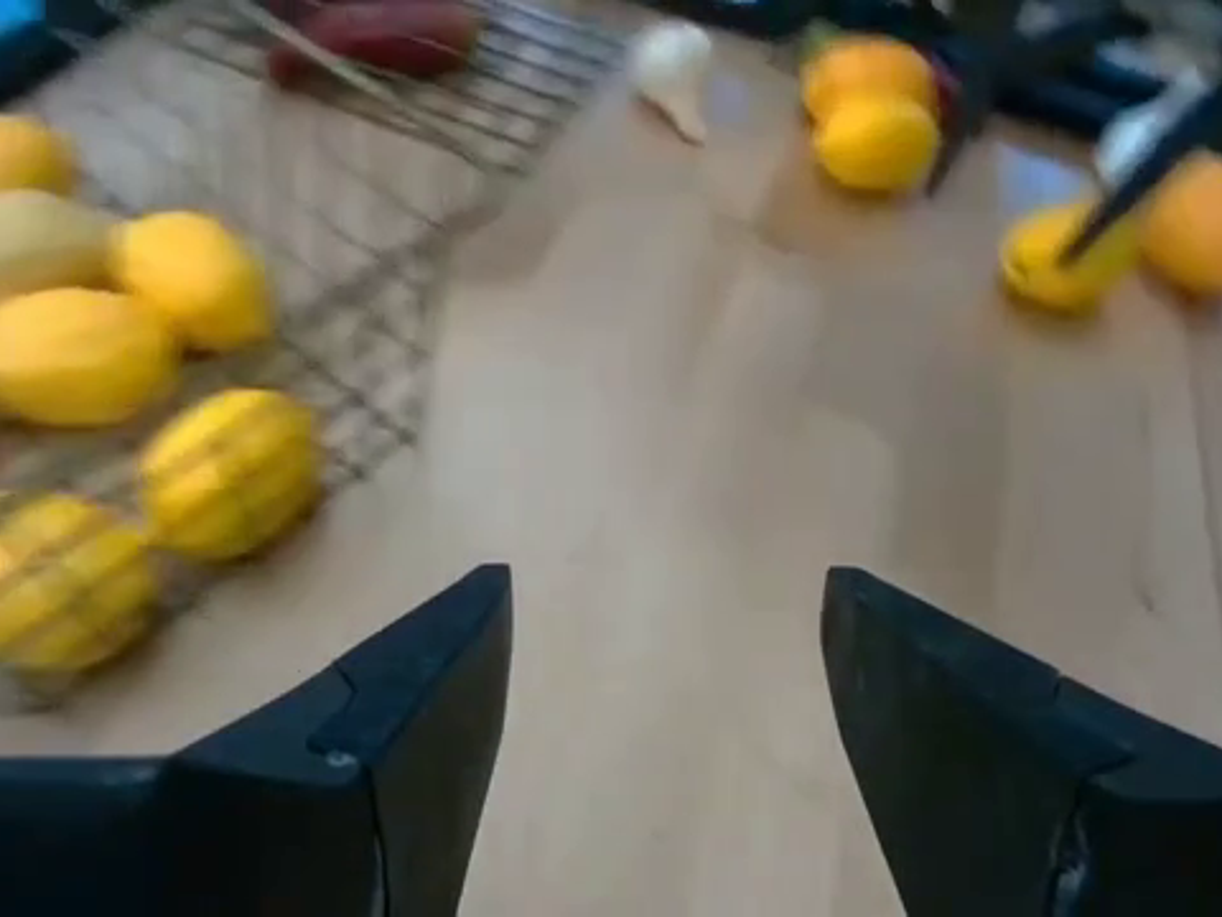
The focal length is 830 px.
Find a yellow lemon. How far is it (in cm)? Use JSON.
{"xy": [34, 589], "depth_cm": 24.2}
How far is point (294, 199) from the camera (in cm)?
41.4
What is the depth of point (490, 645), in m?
0.081
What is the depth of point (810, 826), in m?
0.275
